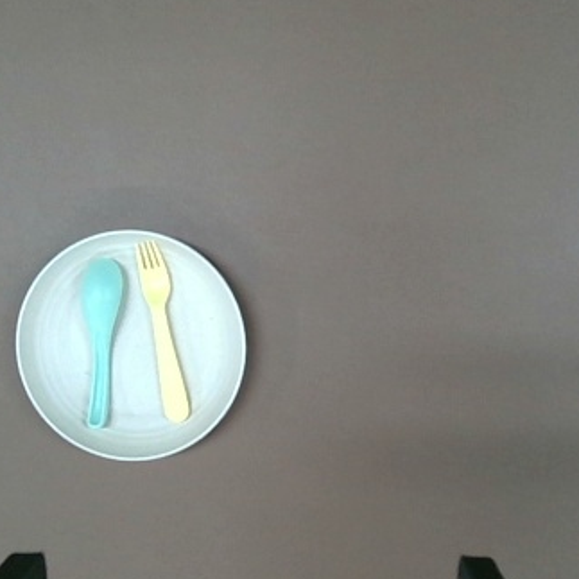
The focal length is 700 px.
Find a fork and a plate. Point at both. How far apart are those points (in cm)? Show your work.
Fork: pixel (167, 354), depth: about 61.2 cm
Plate: pixel (51, 354), depth: about 62.0 cm
Offset across the image: about 10.6 cm
Depth offset = 62.0 - 61.2 = 0.8 cm
Total distance = sqrt(offset across the image^2 + depth offset^2) = sqrt(10.6^2 + 0.8^2) = 10.6 cm
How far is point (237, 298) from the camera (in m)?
0.618
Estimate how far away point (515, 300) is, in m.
0.613
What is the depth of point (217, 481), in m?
0.630
